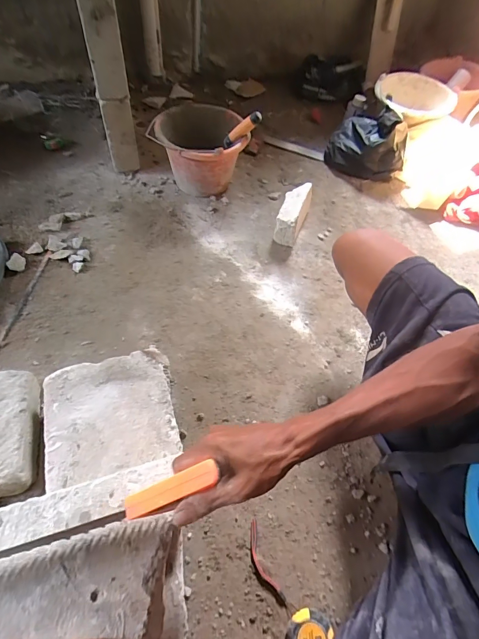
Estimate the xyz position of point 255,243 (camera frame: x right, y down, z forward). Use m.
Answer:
(0.043, -0.203, 0.945)

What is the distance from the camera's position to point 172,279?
33.67 inches

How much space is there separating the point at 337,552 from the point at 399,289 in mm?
428

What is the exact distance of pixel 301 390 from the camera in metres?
0.721

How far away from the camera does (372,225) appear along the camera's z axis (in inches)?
40.68

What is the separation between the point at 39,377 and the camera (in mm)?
698

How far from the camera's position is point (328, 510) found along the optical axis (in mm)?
598

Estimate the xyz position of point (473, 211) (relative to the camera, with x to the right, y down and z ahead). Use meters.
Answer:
(0.697, -0.320, 1.048)

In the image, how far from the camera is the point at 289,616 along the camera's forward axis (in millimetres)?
511

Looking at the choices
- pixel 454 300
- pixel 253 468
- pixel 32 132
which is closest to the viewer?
pixel 253 468

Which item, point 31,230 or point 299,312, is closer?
point 299,312

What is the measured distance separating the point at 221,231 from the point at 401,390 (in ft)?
2.328

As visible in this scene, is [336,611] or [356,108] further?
[356,108]

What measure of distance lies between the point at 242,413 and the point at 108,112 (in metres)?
0.851

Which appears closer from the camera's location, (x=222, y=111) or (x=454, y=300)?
(x=454, y=300)

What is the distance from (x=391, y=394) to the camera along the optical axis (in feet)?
1.178

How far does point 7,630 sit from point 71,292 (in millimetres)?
607

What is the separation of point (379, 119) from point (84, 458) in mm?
1181

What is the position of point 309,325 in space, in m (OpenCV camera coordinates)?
(0.162, 0.014, 0.815)

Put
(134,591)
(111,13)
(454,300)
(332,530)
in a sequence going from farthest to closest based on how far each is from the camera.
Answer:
(111,13) → (332,530) → (454,300) → (134,591)

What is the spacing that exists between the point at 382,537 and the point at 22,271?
3.035 ft

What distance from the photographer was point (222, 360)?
2.459 feet

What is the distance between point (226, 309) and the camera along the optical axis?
0.823 metres
